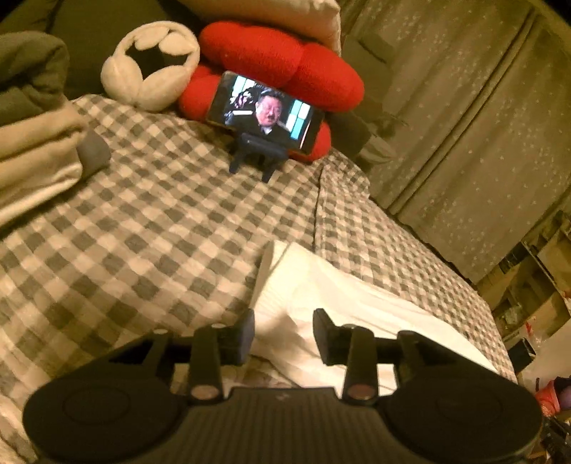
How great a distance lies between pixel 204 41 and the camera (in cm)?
36.0

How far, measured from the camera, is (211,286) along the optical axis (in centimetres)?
21.3

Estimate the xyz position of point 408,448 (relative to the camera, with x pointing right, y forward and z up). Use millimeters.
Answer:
(25, 38, -39)

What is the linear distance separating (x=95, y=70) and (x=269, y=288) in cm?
45.7

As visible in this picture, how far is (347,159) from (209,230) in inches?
21.98

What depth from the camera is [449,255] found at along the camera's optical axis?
1.965 metres

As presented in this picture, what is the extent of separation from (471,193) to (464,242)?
43.7 centimetres

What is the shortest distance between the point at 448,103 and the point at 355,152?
1.470 meters

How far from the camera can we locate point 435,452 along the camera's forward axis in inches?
1.37

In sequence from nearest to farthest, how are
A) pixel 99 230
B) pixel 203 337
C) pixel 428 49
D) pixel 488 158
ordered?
pixel 203 337 < pixel 99 230 < pixel 428 49 < pixel 488 158

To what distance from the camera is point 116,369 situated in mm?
61

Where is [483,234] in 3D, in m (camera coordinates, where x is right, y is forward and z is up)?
(1.690, 1.773, 0.147)

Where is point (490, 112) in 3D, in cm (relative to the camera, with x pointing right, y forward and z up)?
(154.3, 131.1, 102.6)

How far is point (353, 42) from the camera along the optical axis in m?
1.254

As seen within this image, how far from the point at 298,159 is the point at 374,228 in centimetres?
19.8

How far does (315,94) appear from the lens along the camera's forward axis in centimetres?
40.7

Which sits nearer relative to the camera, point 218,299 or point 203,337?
point 203,337

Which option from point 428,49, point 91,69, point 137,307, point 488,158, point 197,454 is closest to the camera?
point 197,454

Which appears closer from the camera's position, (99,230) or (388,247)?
(99,230)

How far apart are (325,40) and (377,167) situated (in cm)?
158.1

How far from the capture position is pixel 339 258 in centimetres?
31.1

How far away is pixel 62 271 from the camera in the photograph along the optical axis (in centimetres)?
14.5

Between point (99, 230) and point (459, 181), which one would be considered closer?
point (99, 230)
